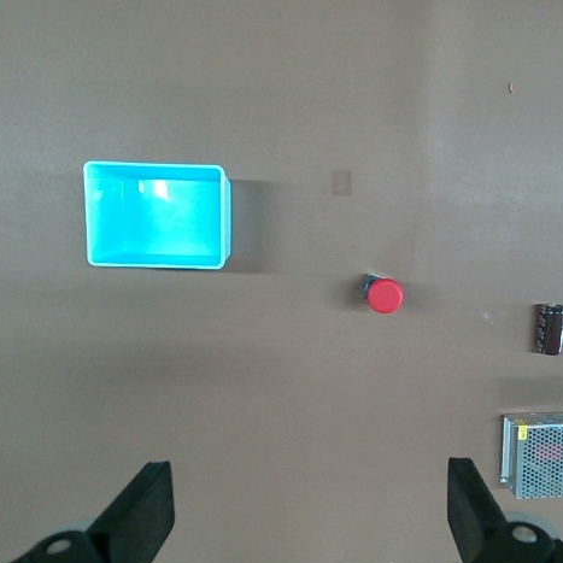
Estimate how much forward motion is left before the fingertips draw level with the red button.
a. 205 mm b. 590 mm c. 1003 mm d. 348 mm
d.

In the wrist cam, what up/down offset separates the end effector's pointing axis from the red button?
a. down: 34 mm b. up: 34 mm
b.

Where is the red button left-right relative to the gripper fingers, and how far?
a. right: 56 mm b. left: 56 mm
a.

